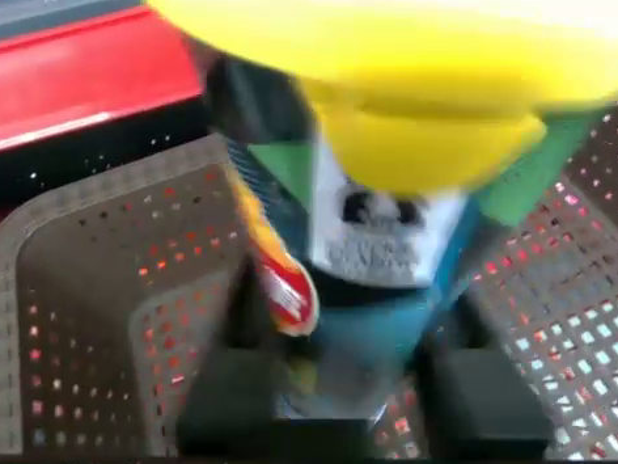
Q1. Distance of the spot at pixel (562, 382) from the lens?
A1. I'd estimate 23.9 centimeters.

Q2. At what distance from the camera does the spot at pixel (575, 182) appear?
A2. 29.5 centimeters from the camera.

Q3. What's the spatial distance between the spot at pixel (587, 418) and the spot at pixel (613, 393)?
A3. roughly 2.1 centimeters

Q4. Is the separation between the spot at pixel (597, 316) and the camera under 58 centimeters? (yes/no)
A4. Yes.

